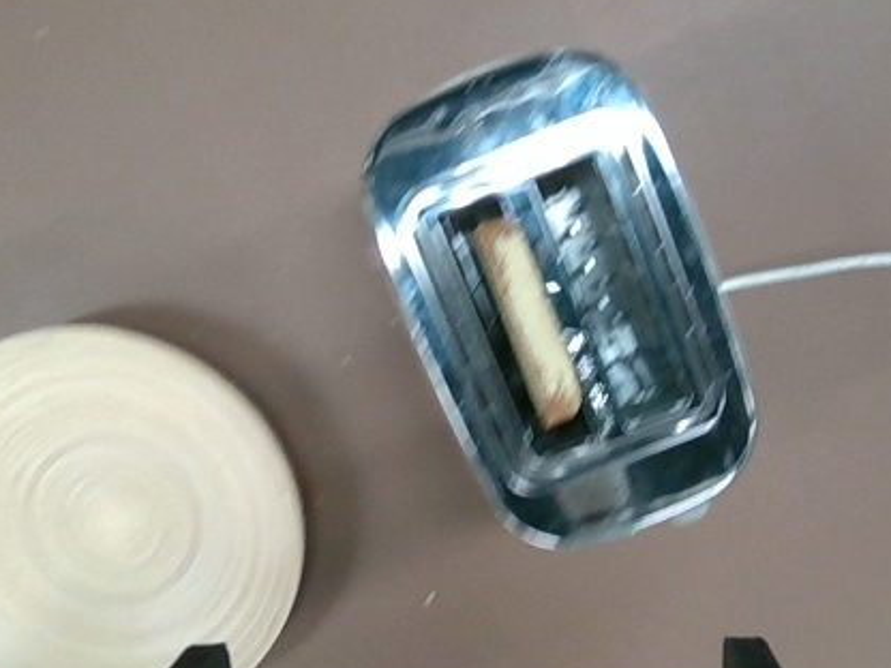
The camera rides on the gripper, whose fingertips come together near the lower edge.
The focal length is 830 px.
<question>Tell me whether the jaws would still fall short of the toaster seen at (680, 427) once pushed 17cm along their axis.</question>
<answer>yes</answer>
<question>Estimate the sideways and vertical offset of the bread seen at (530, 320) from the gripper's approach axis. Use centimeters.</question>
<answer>1.1 right; 4.8 up</answer>
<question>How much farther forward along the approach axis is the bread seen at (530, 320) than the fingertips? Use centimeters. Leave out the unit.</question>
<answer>25.7</answer>
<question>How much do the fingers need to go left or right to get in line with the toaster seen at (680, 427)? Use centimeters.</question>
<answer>8.9 right</answer>
